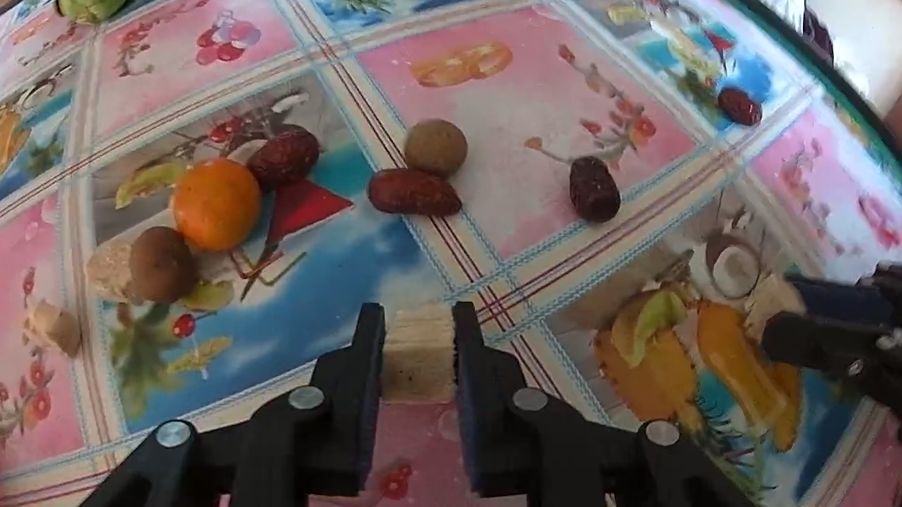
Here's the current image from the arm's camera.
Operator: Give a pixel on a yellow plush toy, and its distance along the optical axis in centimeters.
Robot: not visible
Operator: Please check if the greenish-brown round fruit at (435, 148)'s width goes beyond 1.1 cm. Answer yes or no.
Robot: yes
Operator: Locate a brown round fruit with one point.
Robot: (162, 263)
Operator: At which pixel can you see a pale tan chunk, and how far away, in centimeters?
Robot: (417, 356), 10.8 cm
